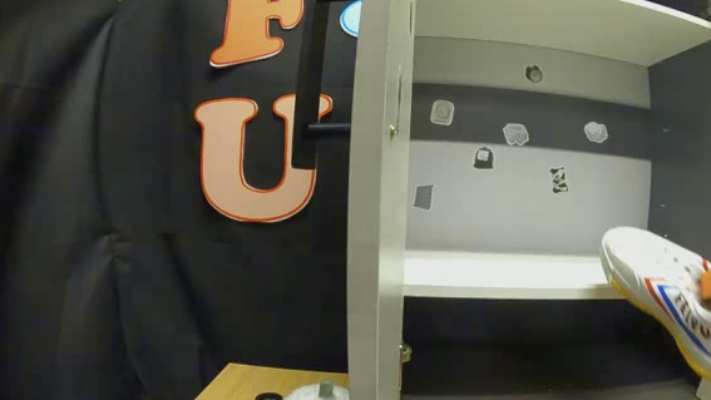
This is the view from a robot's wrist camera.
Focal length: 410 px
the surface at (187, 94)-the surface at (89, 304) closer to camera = The surface at (89, 304)
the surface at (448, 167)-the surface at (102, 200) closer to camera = The surface at (448, 167)
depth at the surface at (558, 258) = 57.6 centimetres
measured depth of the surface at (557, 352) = 57.2 centimetres
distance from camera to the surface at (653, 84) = 58.1 centimetres
